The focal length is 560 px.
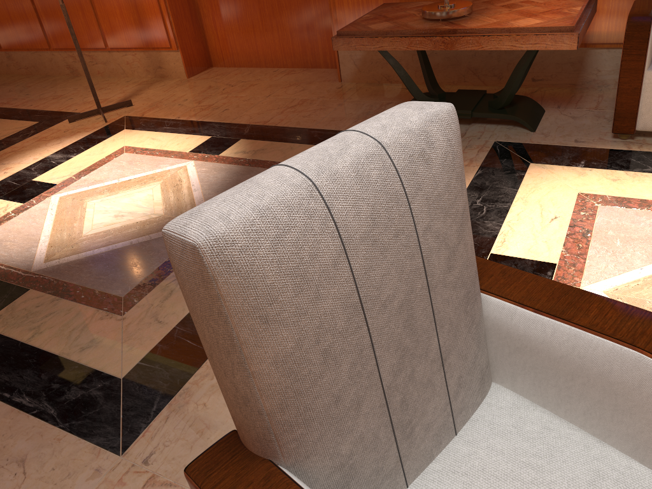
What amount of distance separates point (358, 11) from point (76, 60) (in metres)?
3.18

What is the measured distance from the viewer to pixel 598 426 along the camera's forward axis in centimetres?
104

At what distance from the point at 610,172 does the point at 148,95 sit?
362 cm

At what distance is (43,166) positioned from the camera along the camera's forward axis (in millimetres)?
3651

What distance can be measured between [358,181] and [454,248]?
26cm

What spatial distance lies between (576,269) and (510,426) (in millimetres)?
1129

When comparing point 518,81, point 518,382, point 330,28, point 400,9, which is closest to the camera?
point 518,382

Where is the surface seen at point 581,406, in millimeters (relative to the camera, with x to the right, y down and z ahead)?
(474, 343, 1049)

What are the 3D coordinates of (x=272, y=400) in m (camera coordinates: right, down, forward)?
(-0.08, 0.25, 0.80)

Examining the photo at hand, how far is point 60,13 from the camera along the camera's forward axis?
17.2 feet

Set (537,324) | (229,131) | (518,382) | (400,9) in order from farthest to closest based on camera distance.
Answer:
(229,131)
(400,9)
(518,382)
(537,324)

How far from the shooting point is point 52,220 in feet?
9.72

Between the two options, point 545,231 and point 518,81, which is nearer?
point 545,231

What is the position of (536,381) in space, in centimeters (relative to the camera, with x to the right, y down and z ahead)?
(41, 31, 111)

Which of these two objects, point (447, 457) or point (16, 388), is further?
point (16, 388)

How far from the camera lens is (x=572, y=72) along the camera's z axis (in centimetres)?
350

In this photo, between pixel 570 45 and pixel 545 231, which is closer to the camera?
pixel 545 231

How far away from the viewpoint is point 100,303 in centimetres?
226

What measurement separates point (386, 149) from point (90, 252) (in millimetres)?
2130

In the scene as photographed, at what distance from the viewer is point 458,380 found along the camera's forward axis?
106cm

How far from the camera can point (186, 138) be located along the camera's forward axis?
3.73m

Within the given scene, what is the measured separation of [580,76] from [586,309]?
291 centimetres

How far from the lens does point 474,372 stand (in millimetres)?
1104
